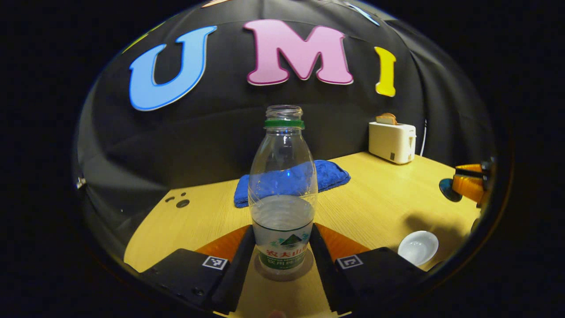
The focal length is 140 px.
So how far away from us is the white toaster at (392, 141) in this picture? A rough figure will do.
42 centimetres.
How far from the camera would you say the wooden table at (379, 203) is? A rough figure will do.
26 centimetres.
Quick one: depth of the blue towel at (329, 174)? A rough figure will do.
39 centimetres.
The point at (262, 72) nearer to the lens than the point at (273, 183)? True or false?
False.
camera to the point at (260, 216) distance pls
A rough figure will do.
10 centimetres.
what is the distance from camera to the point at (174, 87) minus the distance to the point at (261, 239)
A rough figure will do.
16 centimetres.
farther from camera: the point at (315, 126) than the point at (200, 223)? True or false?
True.
